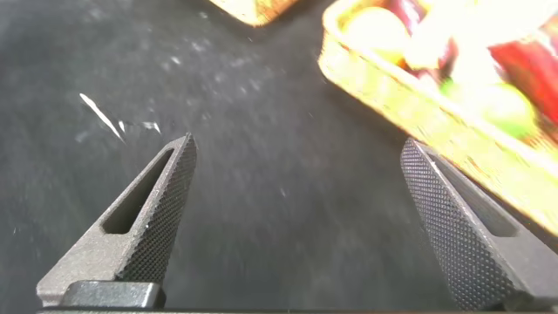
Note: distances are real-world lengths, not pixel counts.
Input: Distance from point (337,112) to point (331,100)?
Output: 1.7 cm
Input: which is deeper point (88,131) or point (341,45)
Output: point (88,131)
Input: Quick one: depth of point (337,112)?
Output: 33.0 cm
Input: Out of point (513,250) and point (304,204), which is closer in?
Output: point (513,250)
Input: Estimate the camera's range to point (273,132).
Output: 32.4 cm
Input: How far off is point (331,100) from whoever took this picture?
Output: 33.7 cm
